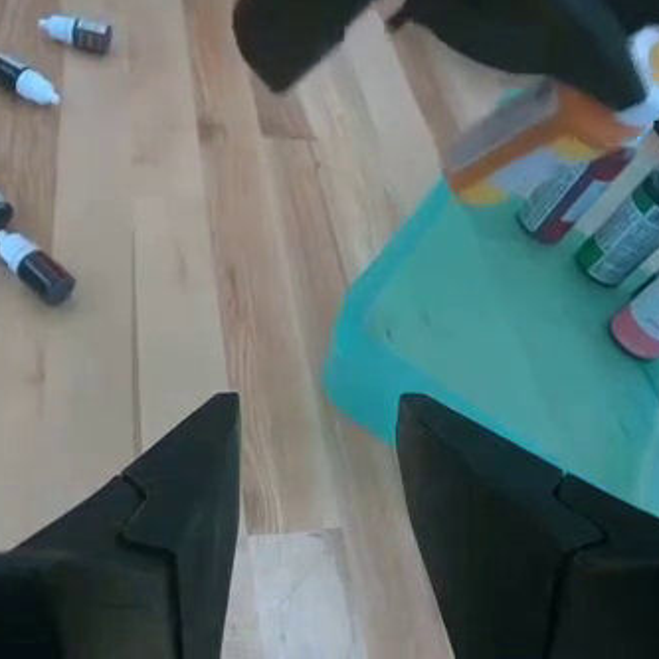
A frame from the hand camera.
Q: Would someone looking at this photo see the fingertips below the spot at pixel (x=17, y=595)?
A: no
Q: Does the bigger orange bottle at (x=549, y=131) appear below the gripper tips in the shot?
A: no
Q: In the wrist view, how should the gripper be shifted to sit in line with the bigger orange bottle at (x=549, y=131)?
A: 92 mm right, 34 mm up
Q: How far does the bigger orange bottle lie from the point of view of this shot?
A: 226 mm
